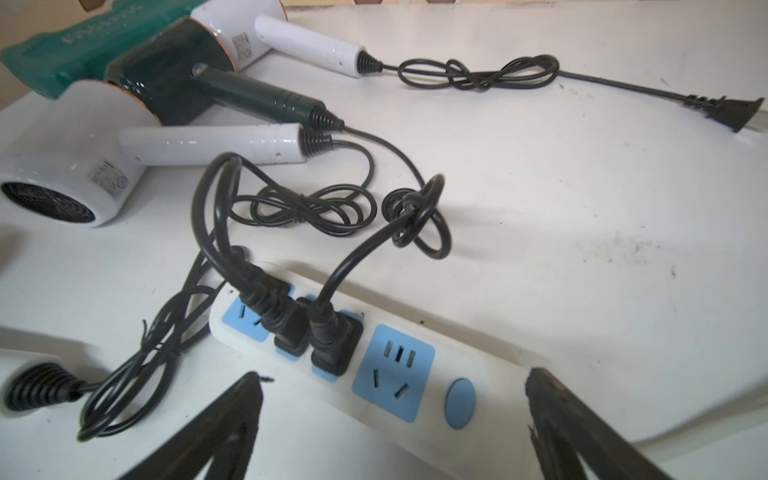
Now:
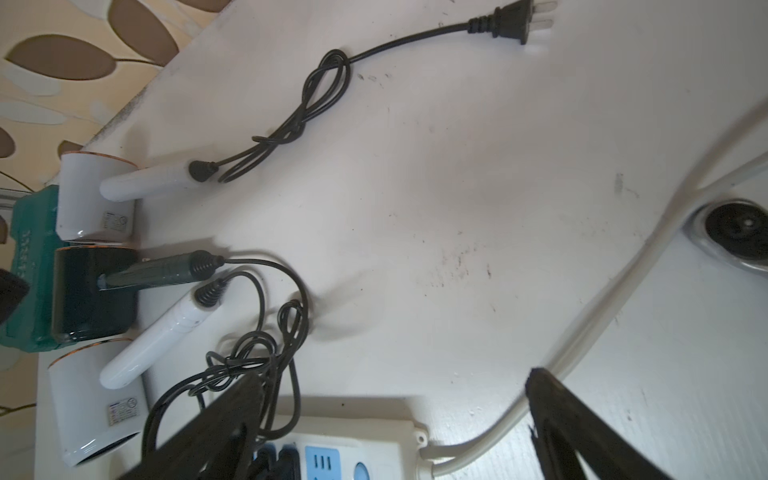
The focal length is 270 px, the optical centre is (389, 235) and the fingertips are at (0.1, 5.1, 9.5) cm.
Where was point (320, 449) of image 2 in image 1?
[404, 336]
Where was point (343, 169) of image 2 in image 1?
[518, 130]
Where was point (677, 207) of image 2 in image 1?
out of view
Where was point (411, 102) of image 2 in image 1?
[610, 120]
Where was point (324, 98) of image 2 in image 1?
[523, 78]
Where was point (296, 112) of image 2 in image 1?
[492, 72]
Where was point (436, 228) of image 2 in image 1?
[614, 211]
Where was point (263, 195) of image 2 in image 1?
[416, 110]
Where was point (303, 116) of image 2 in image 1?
[495, 79]
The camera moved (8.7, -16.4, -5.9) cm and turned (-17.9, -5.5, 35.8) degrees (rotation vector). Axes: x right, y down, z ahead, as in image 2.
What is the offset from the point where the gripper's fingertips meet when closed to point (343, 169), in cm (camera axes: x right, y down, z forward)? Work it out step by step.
In image 1: (518, 130)
Lens distortion: small
With the camera's turn undone = (518, 130) rotated by (17.9, 5.5, -35.8) degrees = (443, -78)
Disparity in y = -78 - 169 = -247 px
Pixels from centre = -78 - 235 = -313 px
Depth = (focal length × move down - pixels from centre × move ahead) / disparity = (270 × (-16.4) - (-313) × (-5.9)) / (-247) = (-4428 - 1846.7) / (-247) = -6274.7 / (-247) = 25.4 cm
Right of the camera ≈ -4.3 cm
Down from the camera ≈ -5.8 cm
From the fingertips = (right, down, depth) - fingertips = (-4.3, -5.8, 25.4) - (0.1, 5.1, 9.5) = (-4.4, -10.9, 15.9) cm
If I closed now, would that point be between the fingertips? no
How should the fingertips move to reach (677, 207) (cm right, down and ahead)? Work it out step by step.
In image 1: out of view, so can't triangulate
Estimated depth ≈ 15.6 cm
Right of the camera = (x - centre x) × depth / focal length = (677 - 389) × 15.6 / 270 = 16.6 cm
Down from the camera = (y - centre y) × depth / focal length = (207 - 235) × 15.6 / 270 = -1.6 cm
From the fingertips = (right, down, depth) - fingertips = (16.6, -1.6, 15.6) - (0.1, 5.1, 9.5) = (16.5, -6.7, 6.1) cm
If I closed now, would that point be between the fingertips? no
